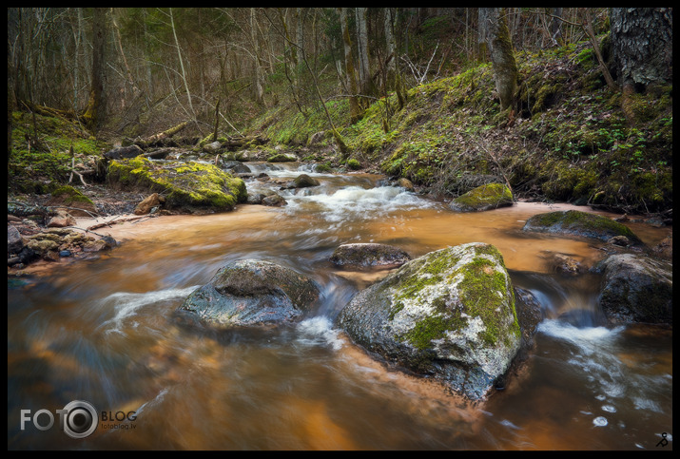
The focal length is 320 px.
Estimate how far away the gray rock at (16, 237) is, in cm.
396.3
